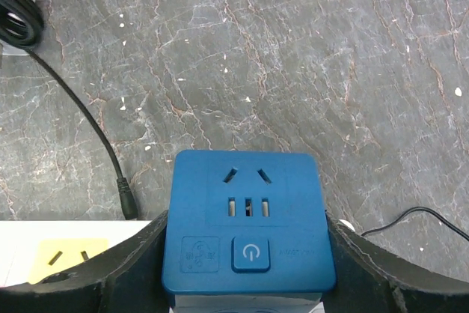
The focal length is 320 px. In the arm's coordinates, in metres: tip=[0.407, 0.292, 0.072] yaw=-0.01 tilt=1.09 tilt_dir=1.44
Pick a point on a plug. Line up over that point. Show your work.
Plug: pixel (247, 276)
Spot straight below the gripper: (248, 217)
Error right in the picture ~ -0.009 m
Error up in the picture ~ -0.022 m
Picture right, in the arm's axes = (cos(yaw), sin(yaw)) = (cos(-0.01), sin(-0.01)) = (1.000, -0.010)
Picture up, in the arm's axes = (-sin(yaw), cos(yaw)) = (0.010, 1.000)
Move = error right * picture right + error up * picture up = -0.009 * (1.000, -0.010) + (-0.022) * (0.010, 1.000) = (-0.009, -0.022) m
Target = tip + move = (0.407, 0.292) + (-0.009, -0.022) = (0.398, 0.270) m
Distance to move = sqrt((-0.009)**2 + (-0.022)**2) = 0.024 m
Already lined up (within 0.02 m)? 0.024 >= 0.02, so no
